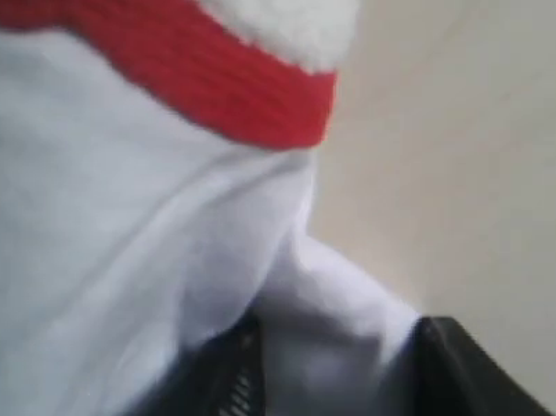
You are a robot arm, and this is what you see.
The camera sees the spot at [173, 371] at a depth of 4 inches.
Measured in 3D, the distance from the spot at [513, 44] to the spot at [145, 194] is 3 inches.
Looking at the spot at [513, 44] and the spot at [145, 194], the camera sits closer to the spot at [145, 194].
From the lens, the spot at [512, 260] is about 5 inches away.
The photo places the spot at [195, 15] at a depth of 3 inches.
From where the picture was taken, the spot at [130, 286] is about 4 inches away.
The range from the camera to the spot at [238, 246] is 4 inches.
